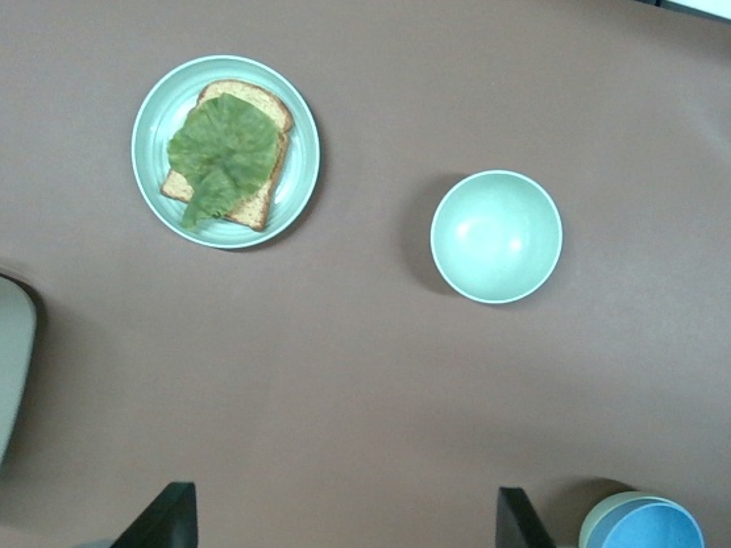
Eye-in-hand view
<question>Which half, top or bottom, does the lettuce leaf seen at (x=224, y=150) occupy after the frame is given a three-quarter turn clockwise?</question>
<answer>bottom</answer>
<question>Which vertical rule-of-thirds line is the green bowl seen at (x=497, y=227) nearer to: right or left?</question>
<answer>right</answer>
